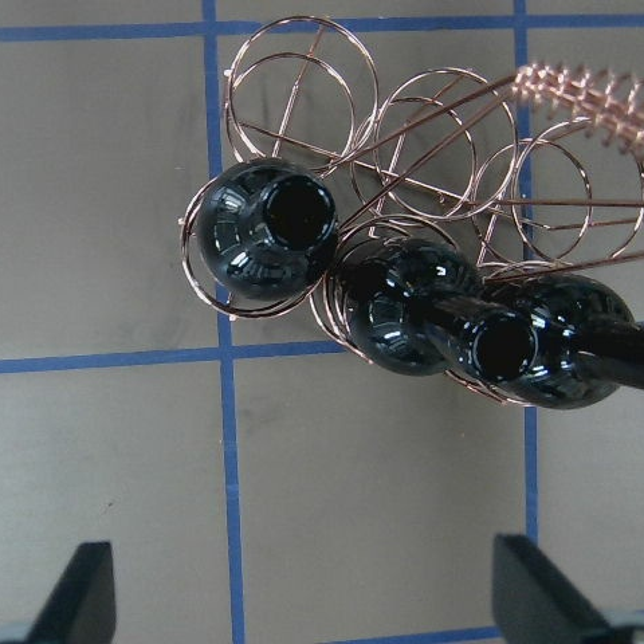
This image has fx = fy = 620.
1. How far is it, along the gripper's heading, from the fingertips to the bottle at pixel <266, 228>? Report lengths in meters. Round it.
0.06
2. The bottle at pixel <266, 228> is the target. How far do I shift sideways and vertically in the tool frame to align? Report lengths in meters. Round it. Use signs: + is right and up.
(-0.01, 0.08)
